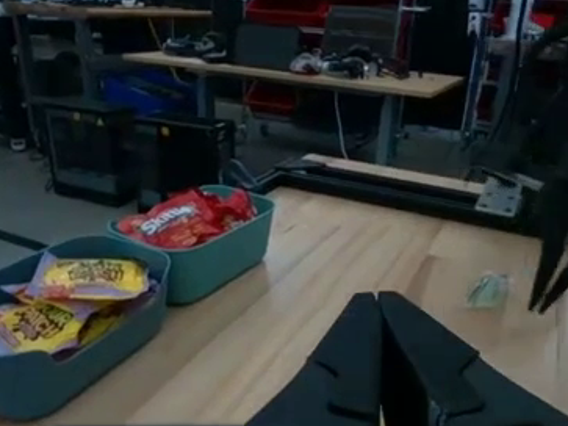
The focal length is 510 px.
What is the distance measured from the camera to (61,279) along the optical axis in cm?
37.9

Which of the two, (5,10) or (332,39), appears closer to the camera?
(332,39)

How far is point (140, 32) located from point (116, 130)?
4.294 feet

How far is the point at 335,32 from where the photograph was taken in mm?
3062

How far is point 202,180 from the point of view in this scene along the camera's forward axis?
8.613 ft

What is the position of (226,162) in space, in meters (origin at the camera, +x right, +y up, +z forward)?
(-0.291, 0.258, 2.634)

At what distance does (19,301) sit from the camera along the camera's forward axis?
36.9cm

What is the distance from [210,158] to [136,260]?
2183mm

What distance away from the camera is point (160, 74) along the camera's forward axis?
3552 mm

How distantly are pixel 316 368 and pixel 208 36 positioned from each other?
3.362 meters

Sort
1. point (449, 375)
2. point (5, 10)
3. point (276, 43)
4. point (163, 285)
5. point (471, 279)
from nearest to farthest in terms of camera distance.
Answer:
point (449, 375)
point (163, 285)
point (471, 279)
point (276, 43)
point (5, 10)

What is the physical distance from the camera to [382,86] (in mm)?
2340

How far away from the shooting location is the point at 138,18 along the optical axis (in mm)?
3515

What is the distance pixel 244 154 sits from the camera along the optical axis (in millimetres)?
3448

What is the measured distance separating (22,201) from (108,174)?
51.4cm

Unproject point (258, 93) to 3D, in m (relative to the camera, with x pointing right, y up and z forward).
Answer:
(-0.169, 0.837, 3.608)

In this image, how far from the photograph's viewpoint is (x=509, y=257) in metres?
0.559

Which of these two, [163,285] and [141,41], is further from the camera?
[141,41]

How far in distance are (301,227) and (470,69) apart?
120.73 inches

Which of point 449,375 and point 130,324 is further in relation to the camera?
point 130,324

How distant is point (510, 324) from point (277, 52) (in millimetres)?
2460

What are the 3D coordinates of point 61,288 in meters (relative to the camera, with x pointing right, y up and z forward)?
(-0.155, -0.054, 0.366)

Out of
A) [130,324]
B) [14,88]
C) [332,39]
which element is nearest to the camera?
[130,324]
